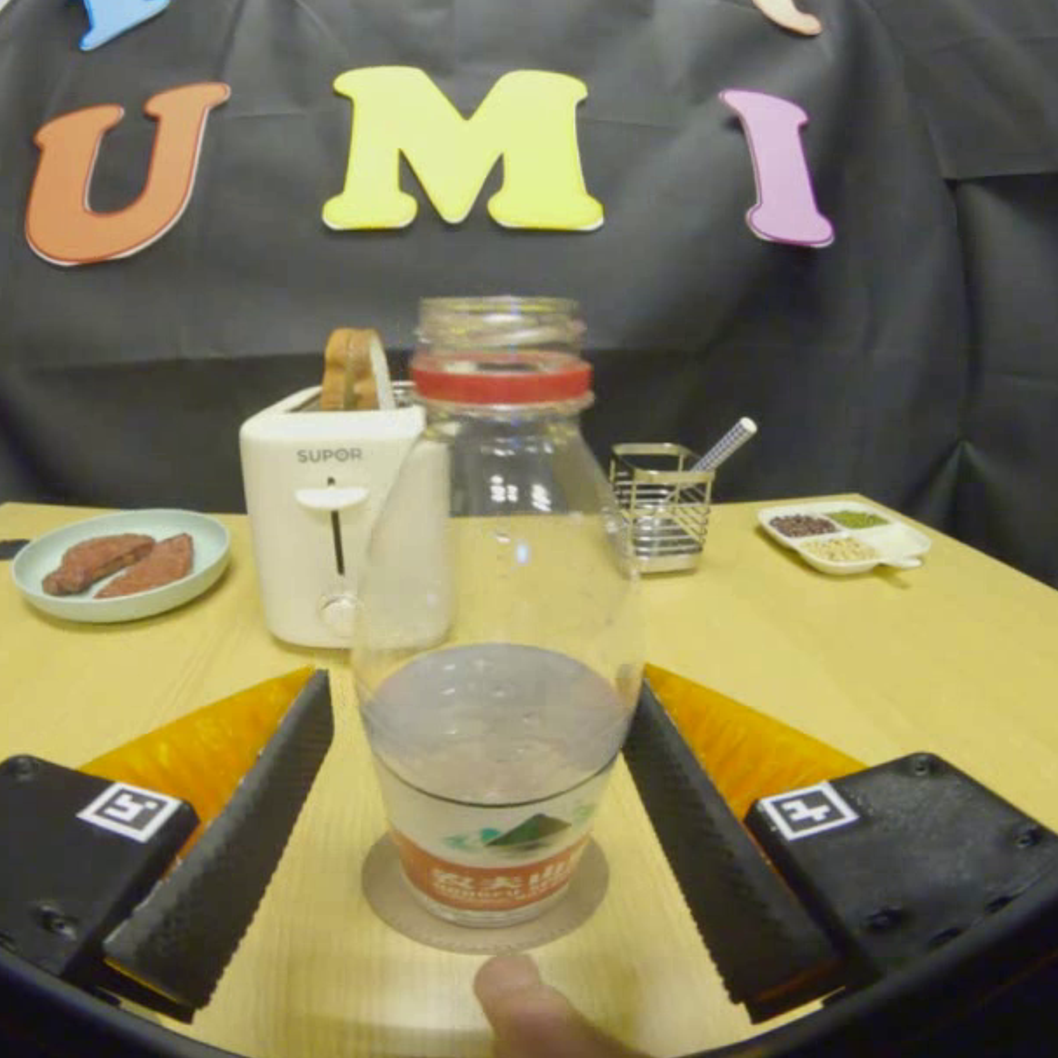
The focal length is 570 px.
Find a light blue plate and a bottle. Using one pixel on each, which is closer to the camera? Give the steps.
Light blue plate: pixel (79, 609), depth ≈ 33.3 cm
Bottle: pixel (497, 621), depth ≈ 9.7 cm
Comparison: 9.7 < 33.3
Answer: bottle
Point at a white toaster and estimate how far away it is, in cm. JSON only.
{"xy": [319, 455], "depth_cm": 30.4}
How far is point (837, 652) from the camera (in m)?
0.32
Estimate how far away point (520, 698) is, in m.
0.10
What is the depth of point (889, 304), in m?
0.69
